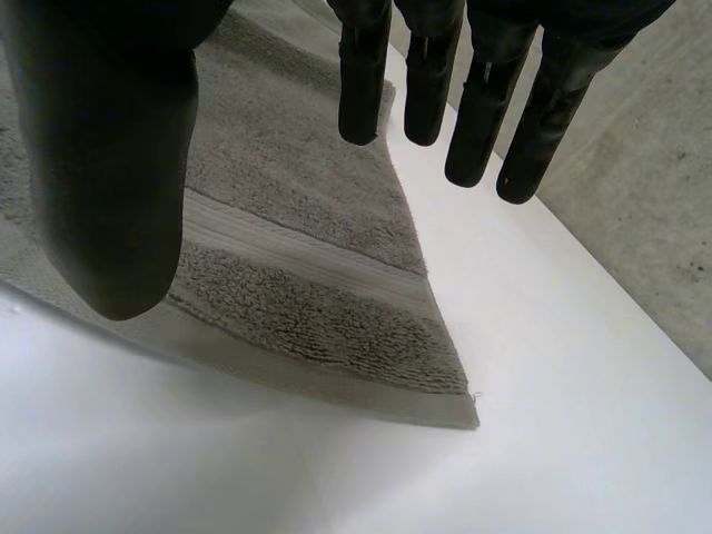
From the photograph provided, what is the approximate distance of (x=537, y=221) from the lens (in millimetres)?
567

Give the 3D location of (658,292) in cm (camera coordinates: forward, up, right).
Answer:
(53.7, -3.5, 37.8)

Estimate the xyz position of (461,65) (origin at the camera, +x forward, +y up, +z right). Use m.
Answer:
(0.730, 0.332, 0.183)

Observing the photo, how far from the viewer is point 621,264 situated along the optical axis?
1.856 ft

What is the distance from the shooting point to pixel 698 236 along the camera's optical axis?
1.666ft

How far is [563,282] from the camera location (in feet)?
1.555

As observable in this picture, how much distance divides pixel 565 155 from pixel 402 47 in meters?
0.389

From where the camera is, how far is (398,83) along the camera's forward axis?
678 millimetres

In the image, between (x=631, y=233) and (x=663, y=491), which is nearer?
(x=663, y=491)

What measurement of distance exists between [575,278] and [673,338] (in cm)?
15.2

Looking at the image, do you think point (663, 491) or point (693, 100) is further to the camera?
point (693, 100)

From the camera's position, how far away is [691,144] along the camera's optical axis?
51.0 cm

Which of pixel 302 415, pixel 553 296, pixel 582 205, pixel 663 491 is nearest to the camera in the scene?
pixel 302 415

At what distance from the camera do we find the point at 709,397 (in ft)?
1.523

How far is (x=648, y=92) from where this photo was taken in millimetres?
541

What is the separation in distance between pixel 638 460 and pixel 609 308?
0.208m

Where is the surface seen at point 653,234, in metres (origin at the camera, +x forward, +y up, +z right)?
(0.540, 0.036, 0.375)

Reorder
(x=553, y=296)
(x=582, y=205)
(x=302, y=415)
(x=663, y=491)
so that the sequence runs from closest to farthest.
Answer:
1. (x=302, y=415)
2. (x=663, y=491)
3. (x=553, y=296)
4. (x=582, y=205)

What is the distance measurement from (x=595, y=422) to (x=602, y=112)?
0.434 metres

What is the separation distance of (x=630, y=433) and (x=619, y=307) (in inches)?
8.30

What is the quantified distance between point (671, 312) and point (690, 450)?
0.703 ft

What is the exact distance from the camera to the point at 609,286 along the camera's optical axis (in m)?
0.542
